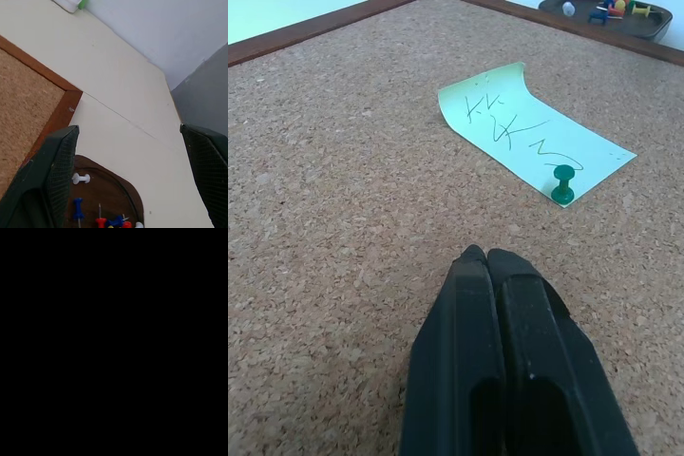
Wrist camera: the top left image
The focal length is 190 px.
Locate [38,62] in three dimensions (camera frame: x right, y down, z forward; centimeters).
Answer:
(-8.5, -5.8, 21.0)

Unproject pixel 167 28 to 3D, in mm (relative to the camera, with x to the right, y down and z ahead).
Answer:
(166, -263, 575)

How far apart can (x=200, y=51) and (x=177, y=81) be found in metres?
0.124

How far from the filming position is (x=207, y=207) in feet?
0.251

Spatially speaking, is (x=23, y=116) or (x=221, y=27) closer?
(x=23, y=116)

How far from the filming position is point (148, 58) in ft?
2.066

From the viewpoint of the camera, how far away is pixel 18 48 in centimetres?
20.4

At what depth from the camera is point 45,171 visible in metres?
0.060

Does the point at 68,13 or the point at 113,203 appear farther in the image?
the point at 68,13

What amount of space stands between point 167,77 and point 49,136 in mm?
652

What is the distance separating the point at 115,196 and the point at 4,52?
7.09 inches

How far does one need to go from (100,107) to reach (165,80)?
0.413 m

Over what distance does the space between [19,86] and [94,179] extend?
4.37 inches

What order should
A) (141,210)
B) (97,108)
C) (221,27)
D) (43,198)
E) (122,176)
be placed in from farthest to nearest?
(221,27) → (97,108) → (122,176) → (141,210) → (43,198)

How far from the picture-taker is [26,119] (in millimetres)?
155

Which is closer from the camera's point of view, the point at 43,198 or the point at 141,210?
the point at 43,198

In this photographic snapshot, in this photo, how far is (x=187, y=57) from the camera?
63.3cm

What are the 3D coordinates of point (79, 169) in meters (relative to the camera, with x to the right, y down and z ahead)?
(-0.030, 0.048, 0.160)

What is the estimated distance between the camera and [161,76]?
2.021 ft

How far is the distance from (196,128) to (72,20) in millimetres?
395

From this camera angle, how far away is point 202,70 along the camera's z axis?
0.640m

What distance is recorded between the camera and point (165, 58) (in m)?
0.633

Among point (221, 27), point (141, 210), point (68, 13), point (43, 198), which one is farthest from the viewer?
point (221, 27)
